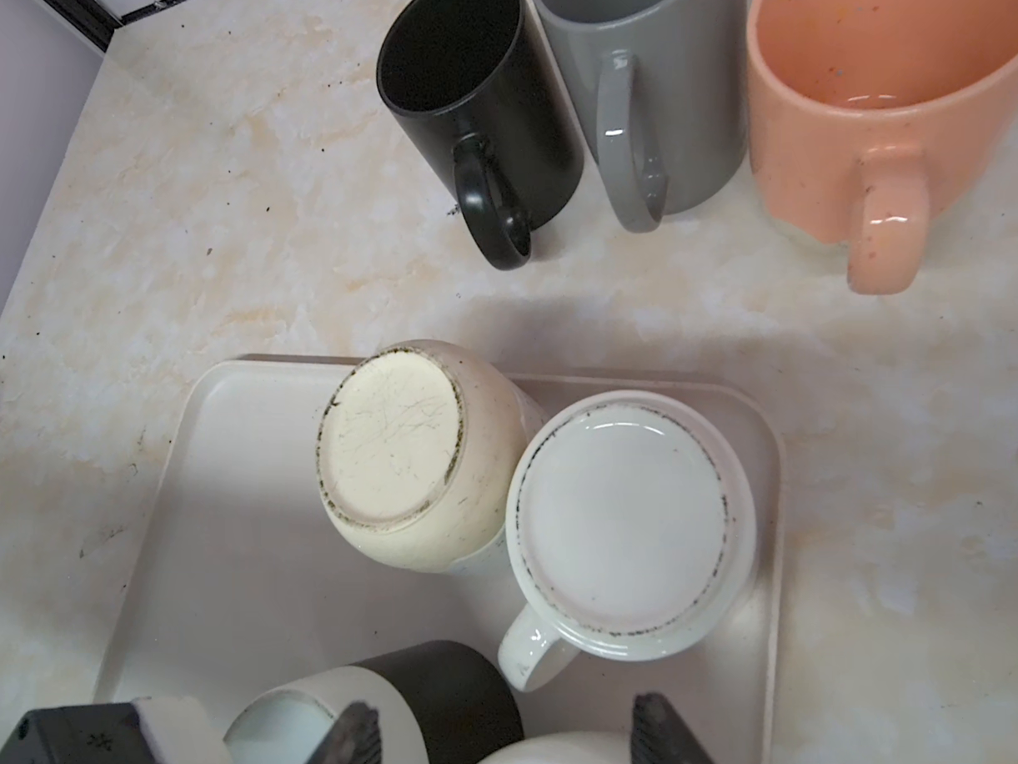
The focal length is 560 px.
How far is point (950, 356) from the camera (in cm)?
22.8
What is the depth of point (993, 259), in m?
0.231
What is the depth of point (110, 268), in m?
0.516
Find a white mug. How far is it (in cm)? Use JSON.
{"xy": [634, 521], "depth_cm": 17.8}
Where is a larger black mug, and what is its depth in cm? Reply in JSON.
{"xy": [511, 128], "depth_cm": 26.8}
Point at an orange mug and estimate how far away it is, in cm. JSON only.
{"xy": [900, 27], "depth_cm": 22.8}
